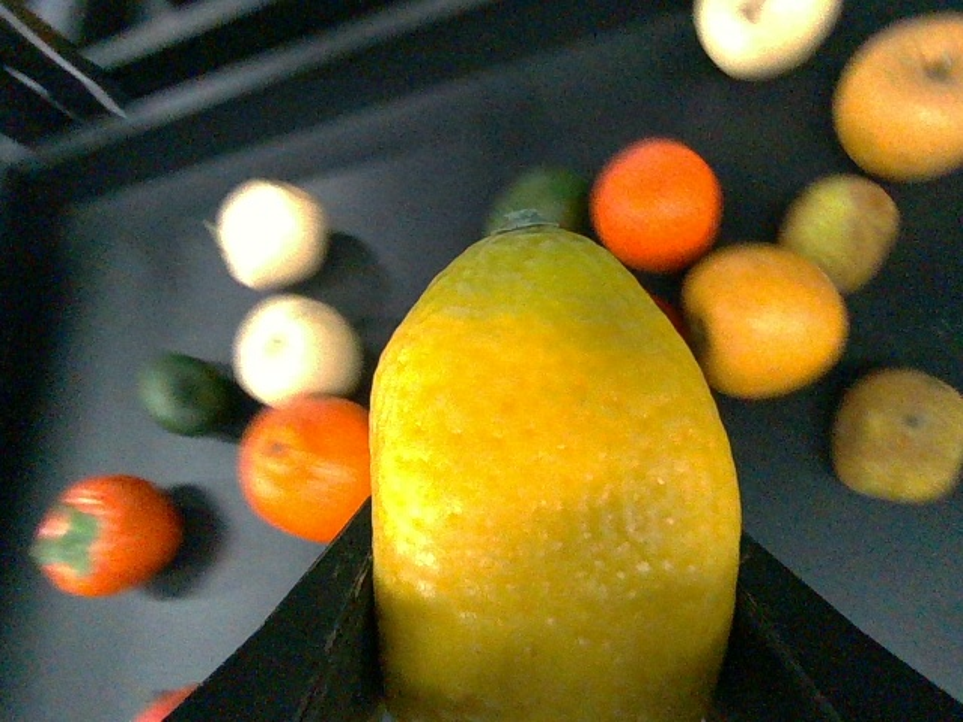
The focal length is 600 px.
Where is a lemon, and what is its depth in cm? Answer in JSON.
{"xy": [554, 497], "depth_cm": 6.4}
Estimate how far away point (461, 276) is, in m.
0.08
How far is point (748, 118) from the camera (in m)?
0.43
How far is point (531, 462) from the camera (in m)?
0.07
